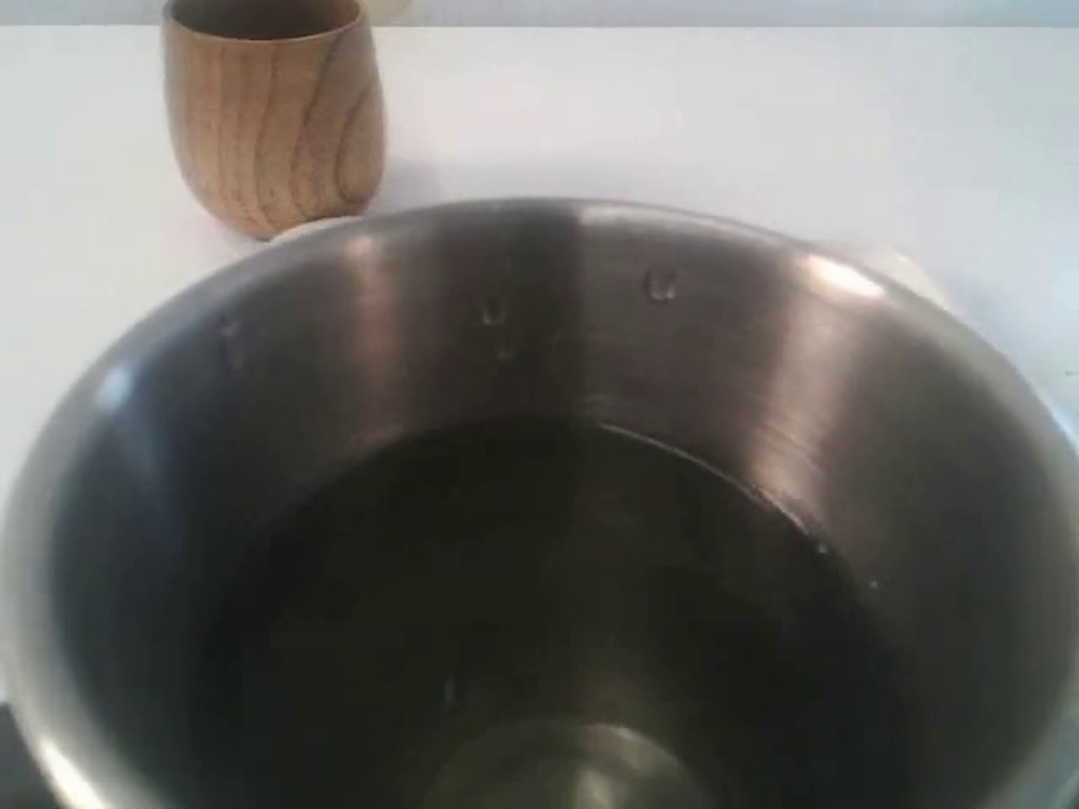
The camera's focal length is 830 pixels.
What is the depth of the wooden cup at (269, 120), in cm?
28.1
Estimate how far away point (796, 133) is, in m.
0.42
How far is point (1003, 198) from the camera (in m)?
0.38
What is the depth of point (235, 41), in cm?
26.0
